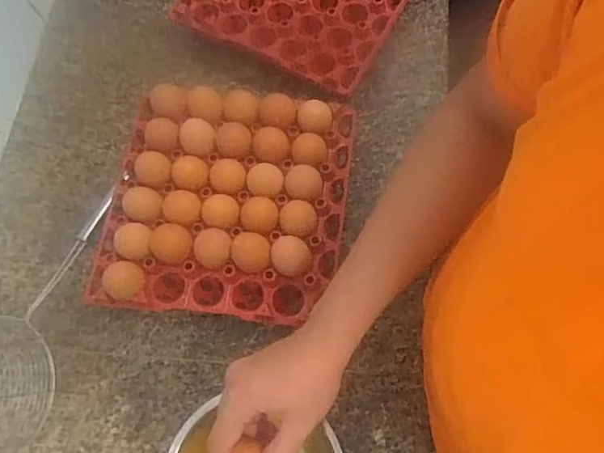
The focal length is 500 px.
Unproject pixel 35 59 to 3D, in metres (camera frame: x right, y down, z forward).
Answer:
(-0.391, -0.247, 0.783)

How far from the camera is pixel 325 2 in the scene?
27.30 inches

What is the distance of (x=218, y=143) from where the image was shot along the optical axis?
2.098 feet

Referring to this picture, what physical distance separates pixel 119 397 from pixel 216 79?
1.466 ft

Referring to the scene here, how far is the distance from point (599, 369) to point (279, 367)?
0.246 metres

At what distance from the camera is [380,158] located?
2.185 ft

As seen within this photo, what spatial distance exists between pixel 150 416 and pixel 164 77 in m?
0.462

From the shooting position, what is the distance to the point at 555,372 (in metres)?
0.263

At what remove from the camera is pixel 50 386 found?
613mm

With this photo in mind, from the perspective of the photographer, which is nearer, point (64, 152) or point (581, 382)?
point (581, 382)

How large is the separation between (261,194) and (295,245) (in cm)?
9.2

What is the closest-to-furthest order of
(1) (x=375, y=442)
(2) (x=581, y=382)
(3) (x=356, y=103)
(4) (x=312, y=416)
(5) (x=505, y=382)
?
(2) (x=581, y=382), (5) (x=505, y=382), (4) (x=312, y=416), (1) (x=375, y=442), (3) (x=356, y=103)

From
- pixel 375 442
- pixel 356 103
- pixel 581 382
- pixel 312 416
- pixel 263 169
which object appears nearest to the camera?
pixel 581 382

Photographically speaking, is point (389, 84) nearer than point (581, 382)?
No

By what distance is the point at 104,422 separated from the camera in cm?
59.3

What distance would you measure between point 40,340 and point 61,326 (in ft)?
0.089

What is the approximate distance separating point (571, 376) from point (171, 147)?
529 mm

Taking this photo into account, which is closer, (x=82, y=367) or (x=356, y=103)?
(x=82, y=367)

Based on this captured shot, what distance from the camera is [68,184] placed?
0.705 meters

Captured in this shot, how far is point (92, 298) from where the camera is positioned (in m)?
0.595

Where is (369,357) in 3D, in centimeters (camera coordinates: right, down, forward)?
(8.2, 15.4, 58.4)

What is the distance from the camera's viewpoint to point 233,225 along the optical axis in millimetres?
591

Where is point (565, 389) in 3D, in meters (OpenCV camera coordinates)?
(0.142, 0.088, 0.256)
